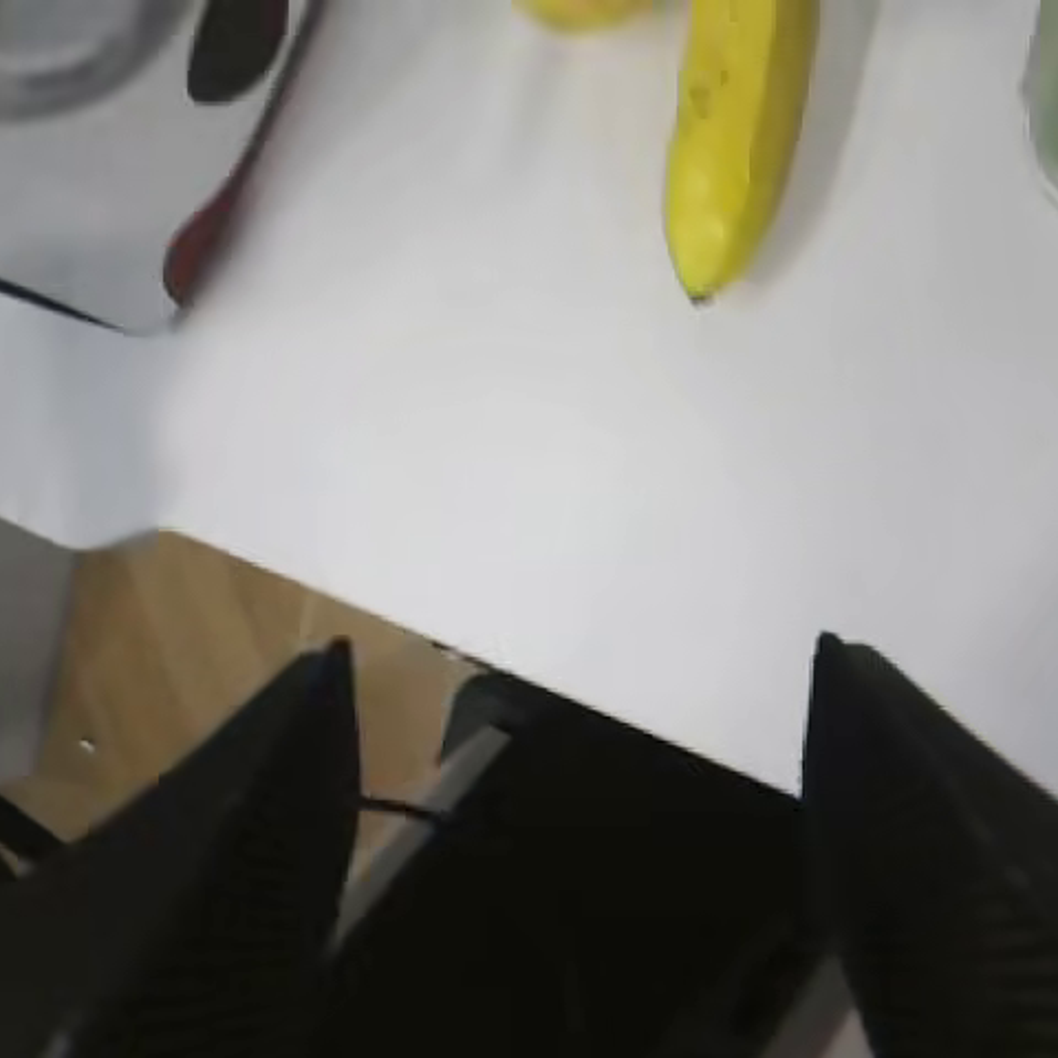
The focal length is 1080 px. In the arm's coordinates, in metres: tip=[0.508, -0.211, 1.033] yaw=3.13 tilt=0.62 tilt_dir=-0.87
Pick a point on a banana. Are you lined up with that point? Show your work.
Banana: at (735, 124)
Going straight down, the gripper lands at: (874, 588)
Error right in the image ≈ -0.030 m
Error up in the image ≈ 0.131 m
Image right, in the arm's axes = (cos(yaw), sin(yaw)) = (cos(3.13), sin(3.13)) = (-1.000, 0.012)
Image up, in the arm's axes = (-sin(yaw), cos(yaw)) = (-0.012, -1.000)
Move = error right × image right + error up × image up = -0.030 × (-1.000, 0.012) + 0.131 × (-0.012, -1.000) = (0.028, -0.131) m
Target = tip + move = (0.508, -0.211) + (0.028, -0.131) = (0.536, -0.342) m
Length of the move = √(0.028² + (-0.131)²) = 0.134 m
Lined up (within 0.02 m)? 0.134 ≥ 0.02, so no
